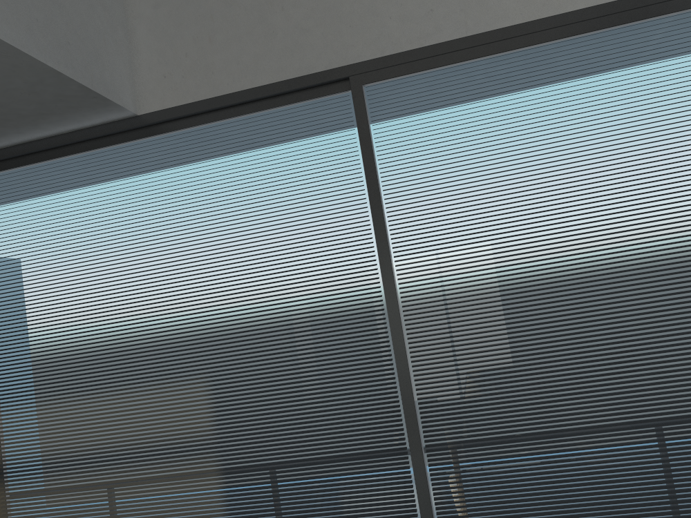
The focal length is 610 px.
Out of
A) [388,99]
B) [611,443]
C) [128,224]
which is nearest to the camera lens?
[611,443]

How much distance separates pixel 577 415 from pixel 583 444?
106mm

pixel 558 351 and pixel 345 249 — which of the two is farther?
pixel 345 249

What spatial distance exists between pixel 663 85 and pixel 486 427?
4.80 feet

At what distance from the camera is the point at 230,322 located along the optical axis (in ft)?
8.64

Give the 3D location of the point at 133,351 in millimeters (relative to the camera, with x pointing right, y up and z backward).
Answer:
(-940, -412, -2719)

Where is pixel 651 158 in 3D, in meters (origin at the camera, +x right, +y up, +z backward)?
(1.15, 0.38, -2.31)

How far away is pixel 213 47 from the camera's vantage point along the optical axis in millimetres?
2710

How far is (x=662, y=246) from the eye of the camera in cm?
228

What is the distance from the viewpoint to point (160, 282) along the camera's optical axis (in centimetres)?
272

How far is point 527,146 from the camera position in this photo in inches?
94.7

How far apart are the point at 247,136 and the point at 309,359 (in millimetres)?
1002

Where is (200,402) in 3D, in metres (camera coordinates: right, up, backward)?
(-0.63, -0.62, -2.64)

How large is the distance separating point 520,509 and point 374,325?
88cm

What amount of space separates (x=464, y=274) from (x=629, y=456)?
0.90 m

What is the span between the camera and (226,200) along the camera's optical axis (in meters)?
2.68

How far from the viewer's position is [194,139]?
273 cm

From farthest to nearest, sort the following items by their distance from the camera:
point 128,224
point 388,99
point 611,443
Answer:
1. point 128,224
2. point 388,99
3. point 611,443

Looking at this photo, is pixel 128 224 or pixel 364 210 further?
pixel 128 224

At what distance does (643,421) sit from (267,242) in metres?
1.62

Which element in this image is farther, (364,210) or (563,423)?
(364,210)

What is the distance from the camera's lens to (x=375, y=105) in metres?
2.54

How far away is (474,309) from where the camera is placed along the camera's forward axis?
240 centimetres
